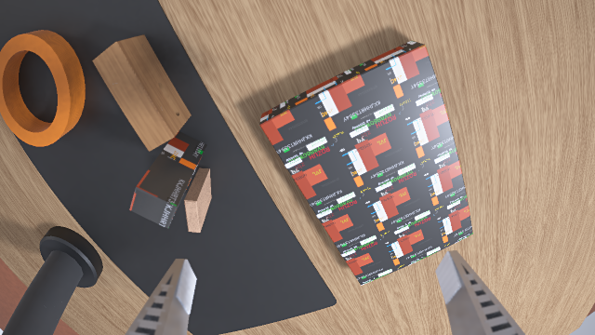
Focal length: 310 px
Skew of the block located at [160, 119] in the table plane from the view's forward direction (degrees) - 21°
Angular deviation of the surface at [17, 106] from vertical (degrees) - 0°
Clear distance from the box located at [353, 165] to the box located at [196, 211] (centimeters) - 6.4 centimetres
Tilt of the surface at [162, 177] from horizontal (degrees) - 90°
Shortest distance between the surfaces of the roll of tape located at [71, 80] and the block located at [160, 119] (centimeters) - 4.5 centimetres
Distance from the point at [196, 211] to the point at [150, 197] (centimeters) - 5.6 centimetres
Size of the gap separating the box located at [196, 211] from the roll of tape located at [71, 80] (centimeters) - 12.3 centimetres
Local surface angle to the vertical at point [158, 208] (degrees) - 90°
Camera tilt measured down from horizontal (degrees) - 61°
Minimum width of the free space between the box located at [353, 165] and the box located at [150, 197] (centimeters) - 5.3 centimetres
